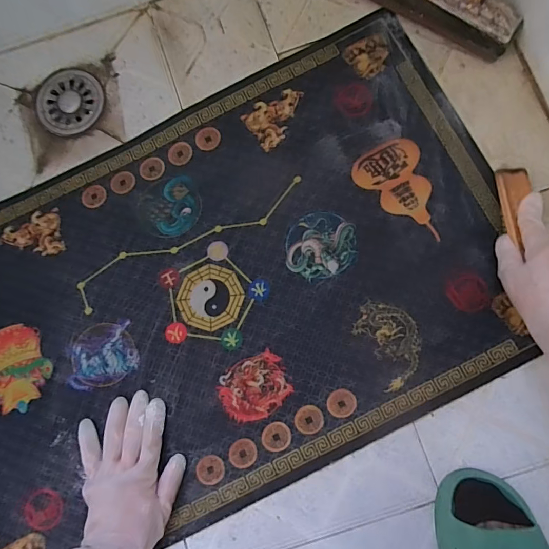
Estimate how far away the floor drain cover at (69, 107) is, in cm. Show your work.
Edge pixels: (34, 102), (105, 102)
Physical size ≈ 10.3 cm
Apparent size = 105 - 34 = 71 px
Focal length ≈ 380 px
Distance = focal length × physical size / apparent size = 380 × 10.3 / 71 = 55.1 cm
